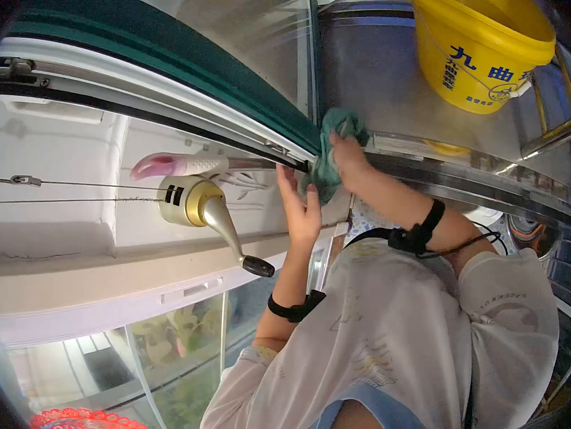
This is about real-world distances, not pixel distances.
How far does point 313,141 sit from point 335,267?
284mm

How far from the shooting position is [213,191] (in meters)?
0.282

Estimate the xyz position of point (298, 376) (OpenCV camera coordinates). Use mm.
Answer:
(14, 189, 205)

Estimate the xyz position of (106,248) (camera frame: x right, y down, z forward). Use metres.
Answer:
(-0.246, 0.047, 0.224)

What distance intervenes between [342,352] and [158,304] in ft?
1.195

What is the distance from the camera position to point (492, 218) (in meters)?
0.705

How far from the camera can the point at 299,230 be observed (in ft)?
1.116

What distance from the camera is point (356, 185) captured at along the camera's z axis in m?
0.326

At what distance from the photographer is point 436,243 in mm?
272

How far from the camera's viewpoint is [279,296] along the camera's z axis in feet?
1.193

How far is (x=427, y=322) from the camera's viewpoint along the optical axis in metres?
0.168

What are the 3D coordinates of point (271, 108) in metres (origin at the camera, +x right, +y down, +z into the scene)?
(-0.016, -0.122, 0.233)

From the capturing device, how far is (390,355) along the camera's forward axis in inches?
6.95

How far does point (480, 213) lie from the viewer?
2.286 ft
